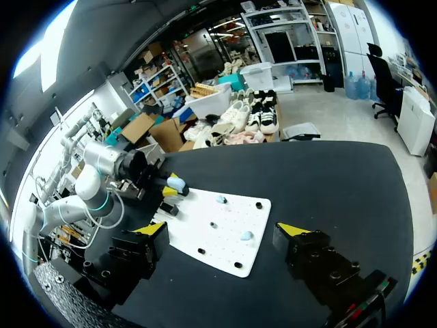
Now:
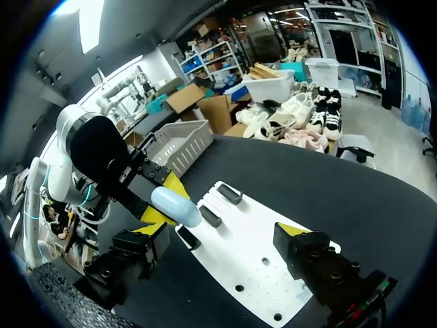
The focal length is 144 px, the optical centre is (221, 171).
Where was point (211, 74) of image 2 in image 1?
[159, 99]
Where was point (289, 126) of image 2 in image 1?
[229, 132]
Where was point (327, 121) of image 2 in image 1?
[262, 119]
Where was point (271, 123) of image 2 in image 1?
[213, 134]
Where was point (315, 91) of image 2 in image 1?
[251, 96]
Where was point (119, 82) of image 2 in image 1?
[77, 120]
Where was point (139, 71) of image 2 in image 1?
[94, 107]
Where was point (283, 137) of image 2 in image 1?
[224, 143]
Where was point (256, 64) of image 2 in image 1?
[196, 84]
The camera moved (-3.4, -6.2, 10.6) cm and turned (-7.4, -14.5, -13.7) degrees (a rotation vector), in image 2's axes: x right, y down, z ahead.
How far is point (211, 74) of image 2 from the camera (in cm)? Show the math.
In image 1: (159, 99)
Lens distortion: too large to triangulate
Estimated depth ≈ 332.5 cm
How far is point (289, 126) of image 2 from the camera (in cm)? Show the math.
In image 1: (229, 132)
Lens distortion: too large to triangulate
Estimated depth ≈ 67.6 cm
